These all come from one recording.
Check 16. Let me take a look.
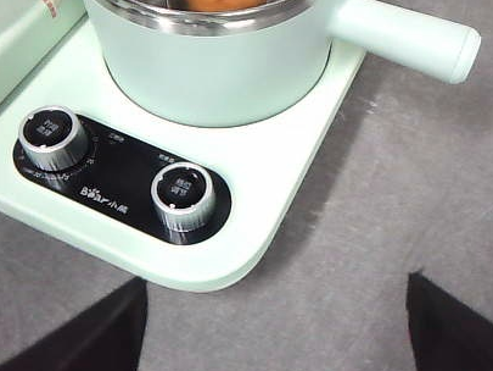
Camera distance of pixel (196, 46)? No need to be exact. About 28 cm.
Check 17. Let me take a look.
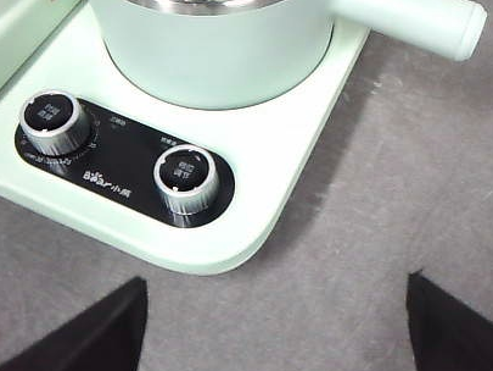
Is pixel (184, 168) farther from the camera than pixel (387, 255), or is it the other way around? Pixel (387, 255), I'd say.
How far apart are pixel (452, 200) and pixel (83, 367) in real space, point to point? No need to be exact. It comes to 32 cm.
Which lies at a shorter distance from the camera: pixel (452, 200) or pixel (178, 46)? Closer: pixel (178, 46)
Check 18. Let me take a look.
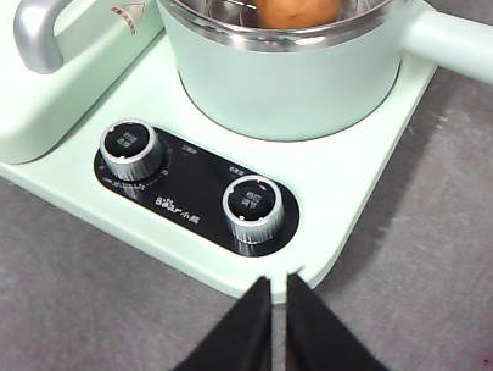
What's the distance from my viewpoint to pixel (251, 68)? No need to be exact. Somewhere near 29 cm.
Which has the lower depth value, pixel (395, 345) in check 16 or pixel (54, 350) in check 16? Pixel (54, 350) in check 16 sits closer.
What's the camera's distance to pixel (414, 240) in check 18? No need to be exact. 36 cm or so.
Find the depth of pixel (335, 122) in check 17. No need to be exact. Maybe 40 cm.
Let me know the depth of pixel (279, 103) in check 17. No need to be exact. About 34 cm.
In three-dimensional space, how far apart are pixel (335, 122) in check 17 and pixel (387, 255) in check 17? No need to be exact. Close to 11 cm.
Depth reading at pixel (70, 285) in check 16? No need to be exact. 35 cm.
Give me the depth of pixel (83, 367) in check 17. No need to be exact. About 9 cm from the camera.
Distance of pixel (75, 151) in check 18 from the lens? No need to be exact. Around 35 cm.
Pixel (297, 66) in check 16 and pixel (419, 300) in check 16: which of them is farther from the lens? My answer is pixel (297, 66) in check 16.
